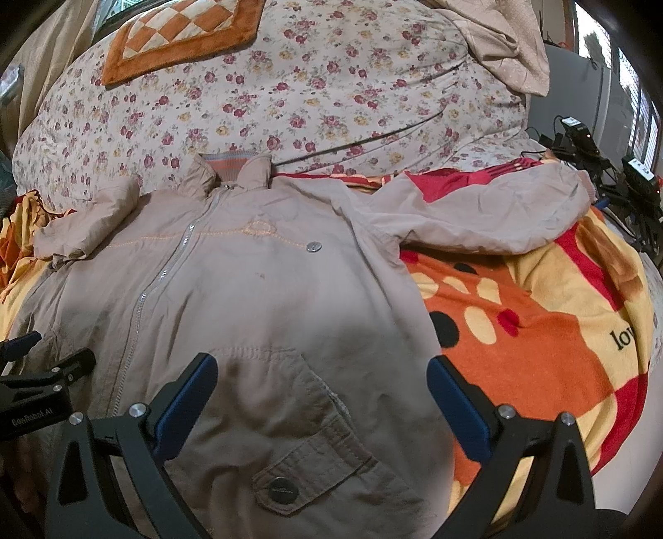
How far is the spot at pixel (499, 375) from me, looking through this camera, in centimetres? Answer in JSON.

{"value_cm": 14.8}

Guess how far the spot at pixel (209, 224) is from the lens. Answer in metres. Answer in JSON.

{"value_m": 0.275}

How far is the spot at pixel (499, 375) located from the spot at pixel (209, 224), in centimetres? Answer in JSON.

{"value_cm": 32.8}

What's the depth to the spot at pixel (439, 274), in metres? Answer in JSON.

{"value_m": 0.217}

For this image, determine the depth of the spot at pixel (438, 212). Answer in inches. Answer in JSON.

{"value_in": 12.7}

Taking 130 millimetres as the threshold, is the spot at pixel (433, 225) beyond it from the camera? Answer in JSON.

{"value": true}

